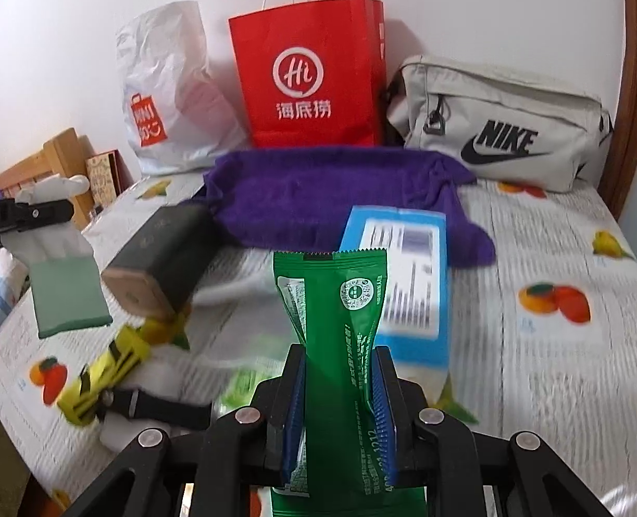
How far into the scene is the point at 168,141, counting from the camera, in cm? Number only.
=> 50.5
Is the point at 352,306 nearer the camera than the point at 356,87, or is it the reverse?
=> point at 352,306
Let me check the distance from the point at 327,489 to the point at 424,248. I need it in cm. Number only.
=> 20.0
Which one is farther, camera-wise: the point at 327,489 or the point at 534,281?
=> point at 534,281
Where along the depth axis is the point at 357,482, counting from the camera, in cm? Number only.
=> 8.3
